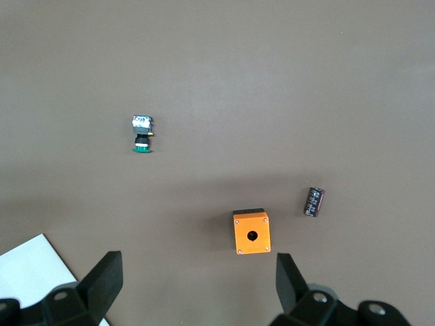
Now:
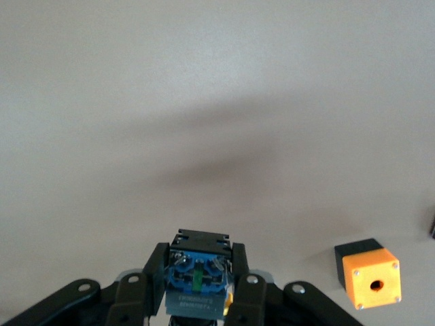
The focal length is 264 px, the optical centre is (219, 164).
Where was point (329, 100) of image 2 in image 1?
[232, 98]
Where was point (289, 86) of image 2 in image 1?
[205, 85]
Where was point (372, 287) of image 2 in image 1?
[248, 236]
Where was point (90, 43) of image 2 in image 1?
[81, 41]
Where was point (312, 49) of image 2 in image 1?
[222, 63]
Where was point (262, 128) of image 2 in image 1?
[184, 111]
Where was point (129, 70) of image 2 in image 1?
[102, 61]
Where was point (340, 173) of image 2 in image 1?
[238, 152]
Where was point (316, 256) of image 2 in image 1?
[218, 215]
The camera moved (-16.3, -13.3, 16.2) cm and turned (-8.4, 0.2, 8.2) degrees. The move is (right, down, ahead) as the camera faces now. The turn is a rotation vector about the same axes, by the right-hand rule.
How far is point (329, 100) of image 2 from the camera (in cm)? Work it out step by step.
In image 1: (232, 98)
Lens distortion: small
Without the rotation = (232, 98) rotated by (8.4, -0.2, -8.2) degrees = (219, 54)
Parallax in x = 219 − 329 = -110 px
Pixels from centre = 219 − 219 = 0 px
Depth = (focal length × move right − pixels from centre × move ahead) / parallax = (264 × (-16.3) − 0 × 16.2) / (-110) = (-4303.2 − 0) / (-110) = -4303.2 / (-110) = 39.1 cm
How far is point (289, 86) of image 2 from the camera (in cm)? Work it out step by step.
In image 1: (205, 85)
Lens distortion: small
Without the rotation = (205, 85) rotated by (8.4, -0.2, -8.2) degrees = (189, 44)
Parallax in x = 189 − 289 = -100 px
Pixels from centre = 189 − 219 = -30 px
Depth = (focal length × move right − pixels from centre × move ahead) / parallax = (264 × (-16.3) − (-30) × 16.2) / (-100) = (-4303.2 − (-486)) / (-100) = -3817.2 / (-100) = 38.2 cm
